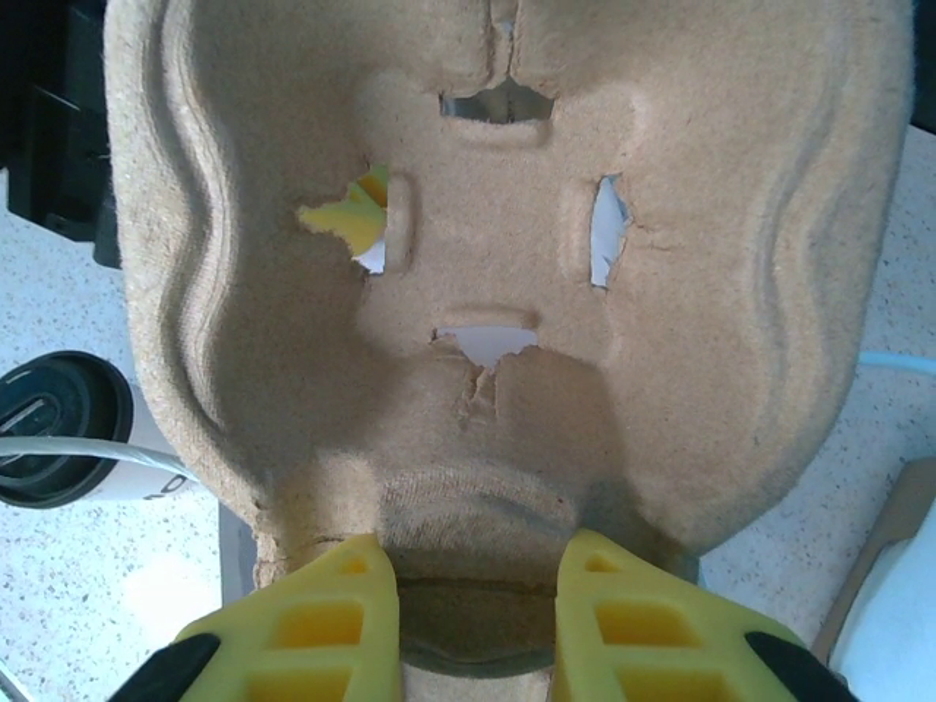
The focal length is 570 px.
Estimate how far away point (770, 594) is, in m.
0.346
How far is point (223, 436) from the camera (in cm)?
8.8
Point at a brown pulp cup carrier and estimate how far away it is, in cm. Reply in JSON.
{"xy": [497, 221], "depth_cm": 11.7}
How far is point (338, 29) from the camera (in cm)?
9.0
